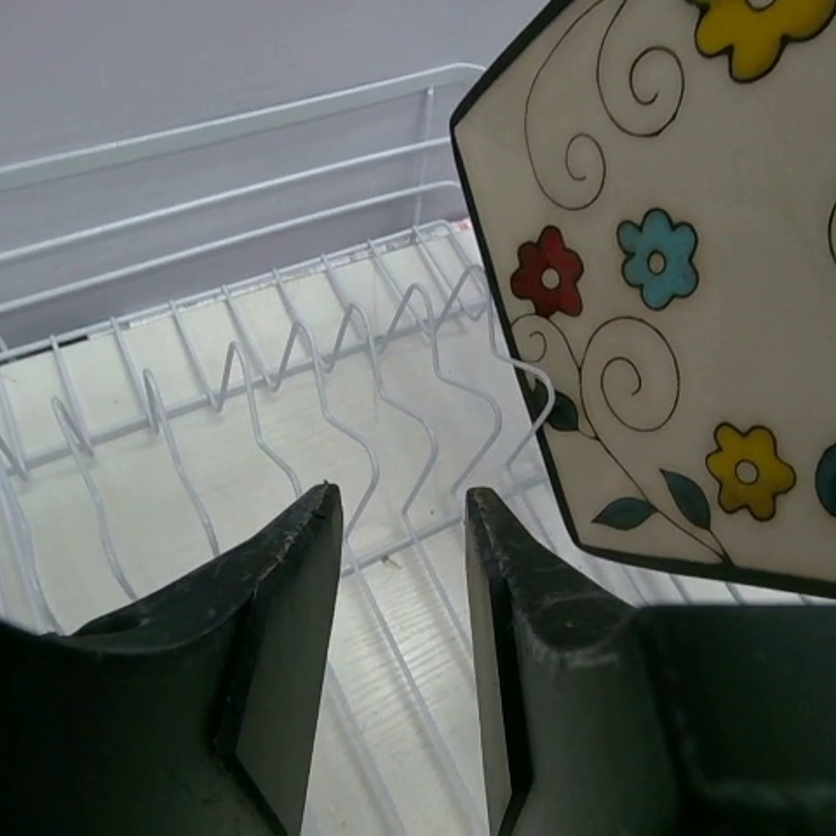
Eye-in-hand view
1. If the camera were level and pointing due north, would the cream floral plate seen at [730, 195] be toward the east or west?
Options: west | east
east
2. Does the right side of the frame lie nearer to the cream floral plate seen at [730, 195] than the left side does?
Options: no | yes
yes
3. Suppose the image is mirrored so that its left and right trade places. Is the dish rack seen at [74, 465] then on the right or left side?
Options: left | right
right
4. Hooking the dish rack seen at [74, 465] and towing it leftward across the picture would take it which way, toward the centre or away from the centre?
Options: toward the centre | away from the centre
away from the centre
